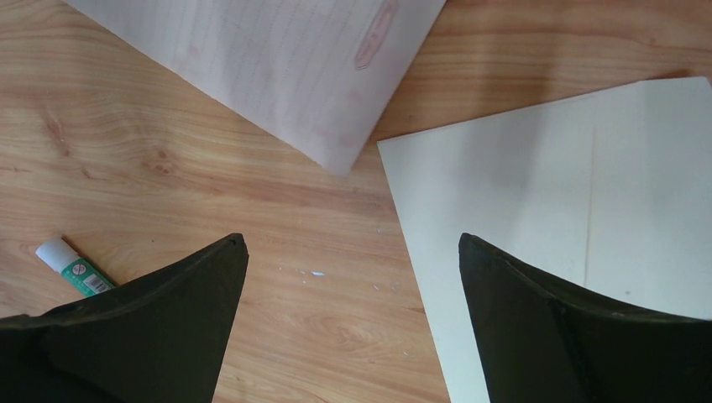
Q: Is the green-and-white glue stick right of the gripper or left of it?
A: left
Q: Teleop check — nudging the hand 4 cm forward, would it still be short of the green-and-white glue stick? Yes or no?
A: yes
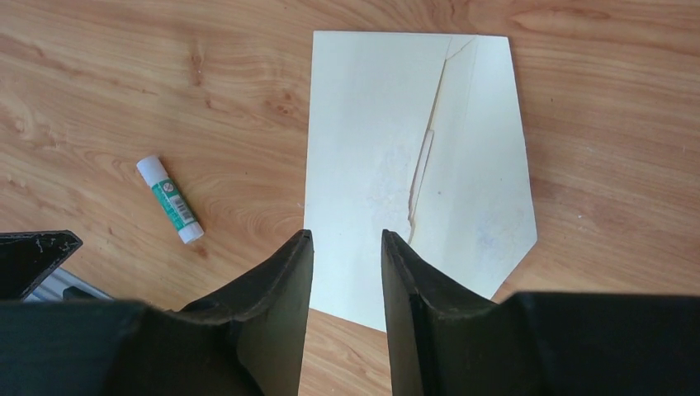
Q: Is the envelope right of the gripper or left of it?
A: right
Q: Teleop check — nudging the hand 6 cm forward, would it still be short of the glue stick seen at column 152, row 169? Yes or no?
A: yes
